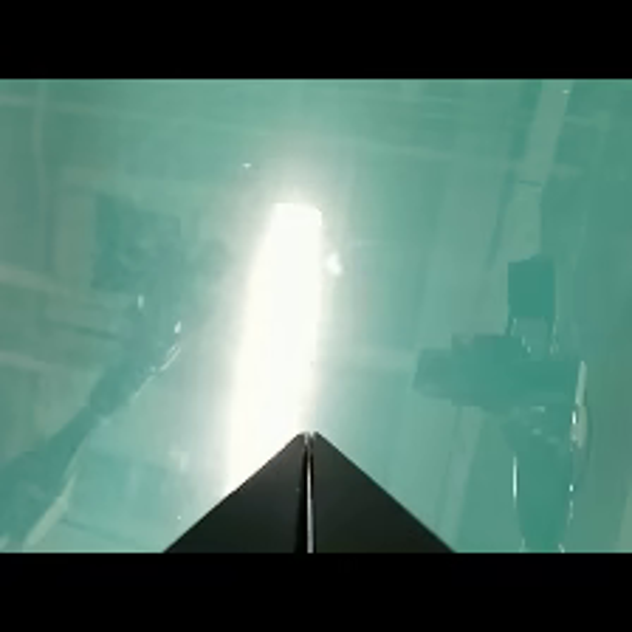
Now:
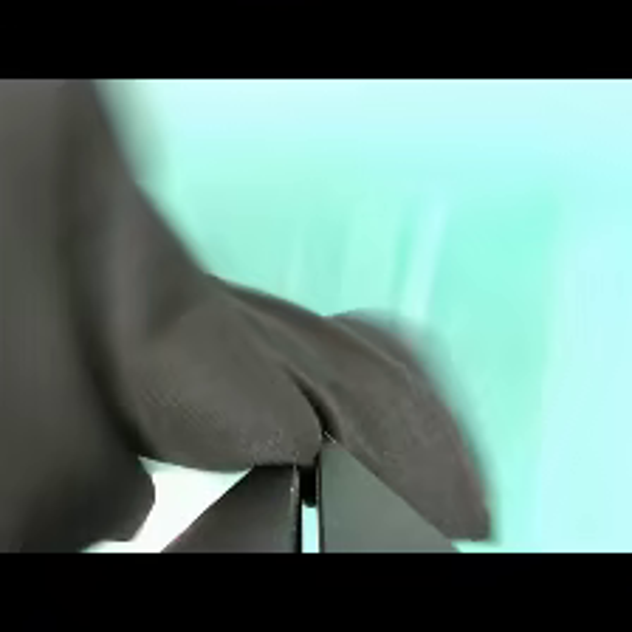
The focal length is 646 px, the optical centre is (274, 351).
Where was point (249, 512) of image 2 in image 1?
on the gripper
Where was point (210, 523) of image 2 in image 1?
on the gripper
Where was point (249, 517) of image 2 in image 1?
on the gripper
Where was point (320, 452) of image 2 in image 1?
on the gripper
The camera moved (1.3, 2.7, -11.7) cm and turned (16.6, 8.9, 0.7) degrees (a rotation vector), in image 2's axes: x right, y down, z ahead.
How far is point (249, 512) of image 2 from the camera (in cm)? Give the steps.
Same point in image 1: it moves with the camera, so can't triangulate
Depth by eye ~ 12.1 cm
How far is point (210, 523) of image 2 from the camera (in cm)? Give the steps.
Same point in image 1: it moves with the camera, so can't triangulate
Depth by eye ~ 11.6 cm
